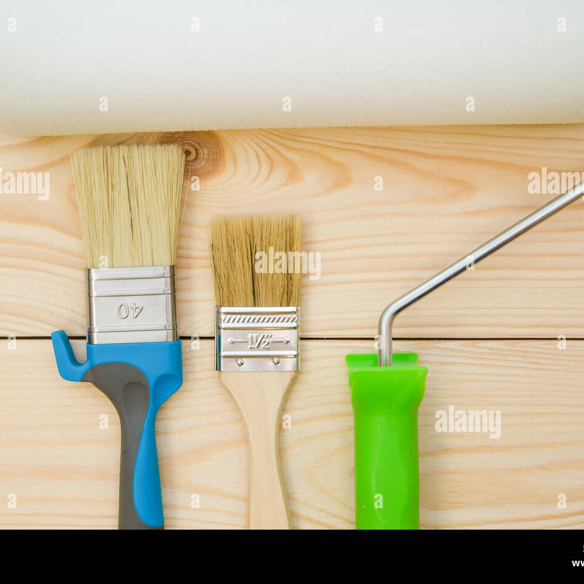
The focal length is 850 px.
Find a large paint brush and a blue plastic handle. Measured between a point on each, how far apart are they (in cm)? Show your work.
Large paint brush: pixel (131, 303), depth ~ 38.9 cm
Blue plastic handle: pixel (160, 391), depth ~ 39.6 cm
Gap in the image plane ~ 4.2 cm
Depth gap = 39.6 - 38.9 = 0.7 cm
Distance = sqrt(gap in the image plane**2 + depth gap**2) = sqrt(4.2**2 + 0.7**2) = 4.3 cm
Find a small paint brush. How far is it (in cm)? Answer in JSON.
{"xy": [258, 341], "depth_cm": 39.0}
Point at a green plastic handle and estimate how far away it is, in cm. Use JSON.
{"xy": [387, 440], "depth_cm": 37.2}
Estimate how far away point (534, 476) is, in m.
0.40
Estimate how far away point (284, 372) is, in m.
0.39
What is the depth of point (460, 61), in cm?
35.6
